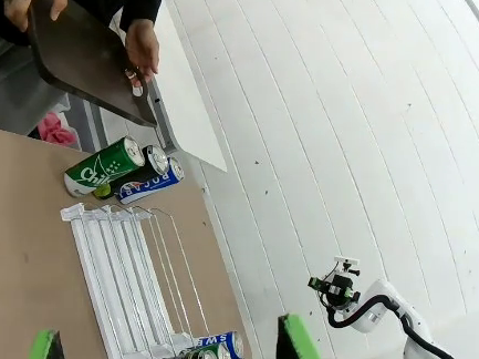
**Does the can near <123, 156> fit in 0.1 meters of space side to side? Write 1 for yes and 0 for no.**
1

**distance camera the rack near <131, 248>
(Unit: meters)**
0.732 meters.

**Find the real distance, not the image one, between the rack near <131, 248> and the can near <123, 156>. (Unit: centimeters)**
21.3 centimeters.

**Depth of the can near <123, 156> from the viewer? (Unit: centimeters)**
58.1 centimeters.

